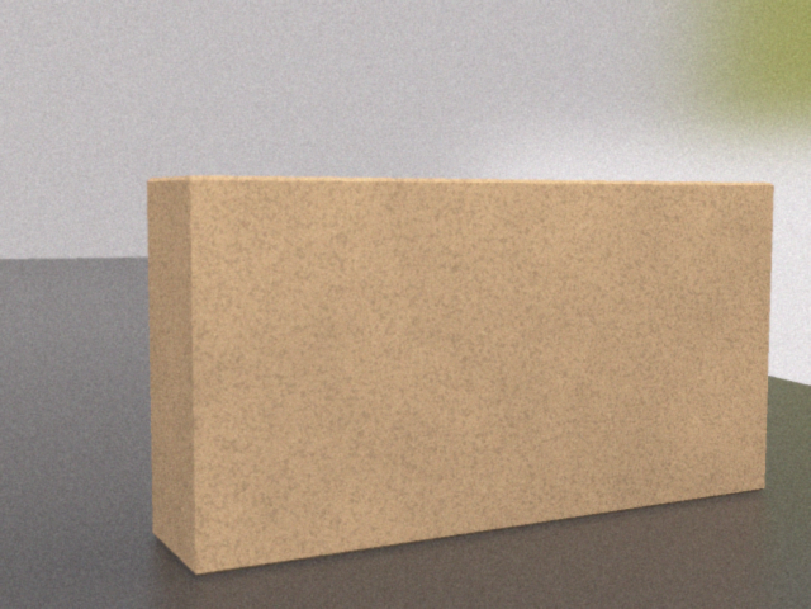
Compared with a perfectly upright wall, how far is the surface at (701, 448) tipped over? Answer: 0 deg.
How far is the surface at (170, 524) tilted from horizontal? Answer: 90 deg.
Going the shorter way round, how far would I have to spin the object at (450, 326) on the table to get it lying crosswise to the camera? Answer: 27 deg.
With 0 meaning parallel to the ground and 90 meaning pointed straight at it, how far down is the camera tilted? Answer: 5 deg.
